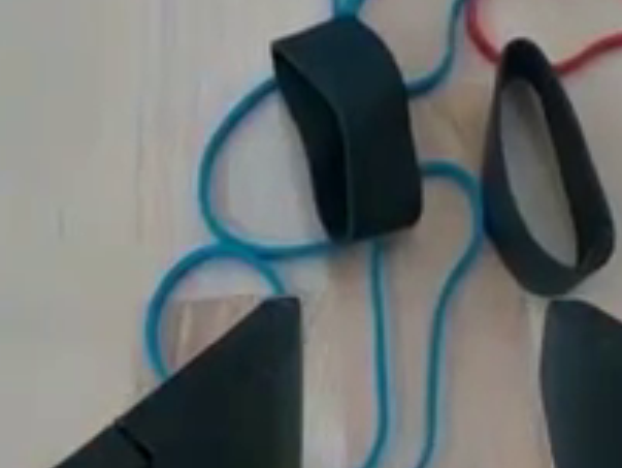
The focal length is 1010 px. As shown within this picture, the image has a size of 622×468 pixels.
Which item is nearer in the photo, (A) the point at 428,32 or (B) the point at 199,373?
(B) the point at 199,373

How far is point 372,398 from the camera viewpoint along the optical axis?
217 mm

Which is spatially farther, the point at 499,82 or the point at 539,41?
the point at 539,41

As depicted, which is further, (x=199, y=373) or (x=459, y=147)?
(x=459, y=147)

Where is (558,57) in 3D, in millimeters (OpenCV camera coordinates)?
(61, -44, 244)

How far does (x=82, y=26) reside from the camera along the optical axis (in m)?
0.246

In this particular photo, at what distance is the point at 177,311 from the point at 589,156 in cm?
10.2

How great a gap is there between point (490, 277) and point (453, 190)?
2.2 cm

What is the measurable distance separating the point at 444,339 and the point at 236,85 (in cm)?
7.8

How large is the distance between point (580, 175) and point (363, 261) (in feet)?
0.170

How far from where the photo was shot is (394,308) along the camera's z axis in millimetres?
224

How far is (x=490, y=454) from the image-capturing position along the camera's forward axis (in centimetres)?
21.3

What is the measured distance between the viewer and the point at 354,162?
0.213m

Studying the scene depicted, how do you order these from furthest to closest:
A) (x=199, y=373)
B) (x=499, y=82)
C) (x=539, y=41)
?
1. (x=539, y=41)
2. (x=499, y=82)
3. (x=199, y=373)

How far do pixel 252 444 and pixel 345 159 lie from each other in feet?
0.474

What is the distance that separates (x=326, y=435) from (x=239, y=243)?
4.6 centimetres

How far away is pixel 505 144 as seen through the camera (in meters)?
0.234

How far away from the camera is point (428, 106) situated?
239 mm

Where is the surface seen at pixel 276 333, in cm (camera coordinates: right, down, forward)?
(-0.3, 0.9, 9.6)

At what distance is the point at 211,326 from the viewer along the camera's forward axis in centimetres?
22.2

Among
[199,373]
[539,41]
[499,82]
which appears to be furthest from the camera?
[539,41]

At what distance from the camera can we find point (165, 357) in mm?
220

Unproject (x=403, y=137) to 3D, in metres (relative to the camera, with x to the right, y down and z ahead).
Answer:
(0.020, -0.021, 0.217)
